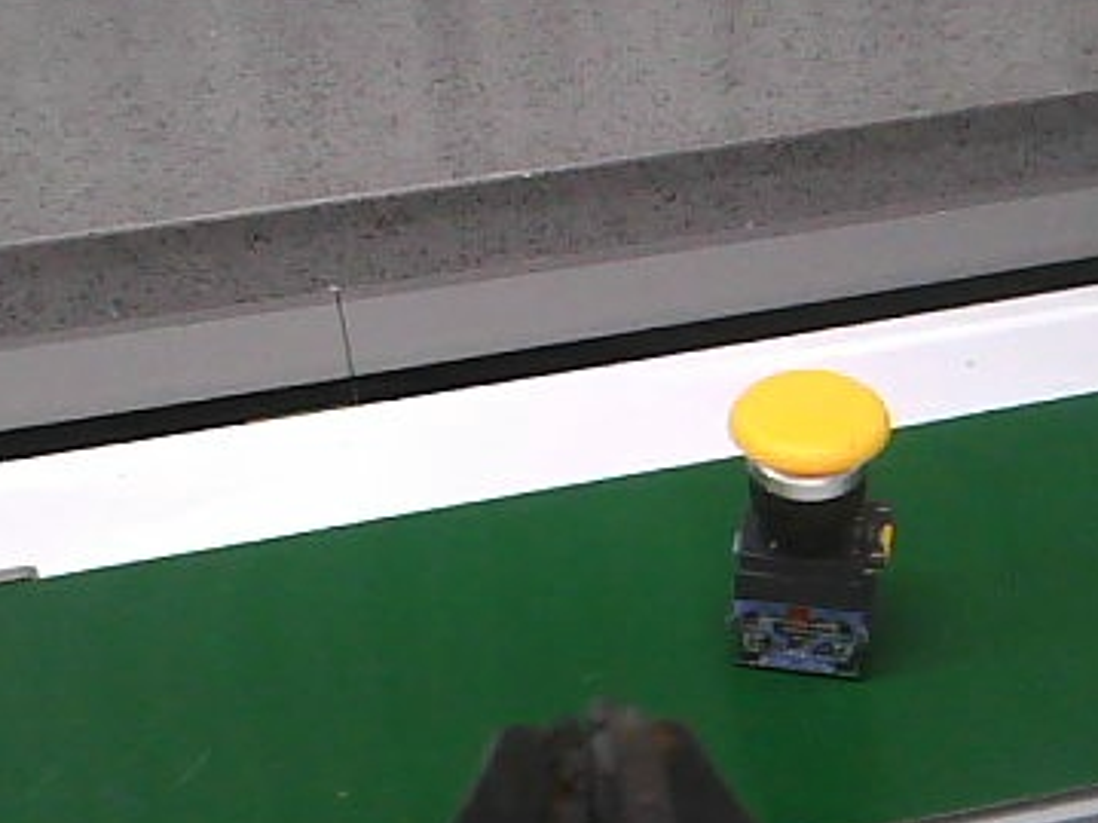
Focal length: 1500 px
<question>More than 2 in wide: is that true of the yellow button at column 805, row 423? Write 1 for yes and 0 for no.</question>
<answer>0</answer>
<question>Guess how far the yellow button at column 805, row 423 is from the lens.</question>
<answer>It's roughly 351 mm from the lens.</answer>
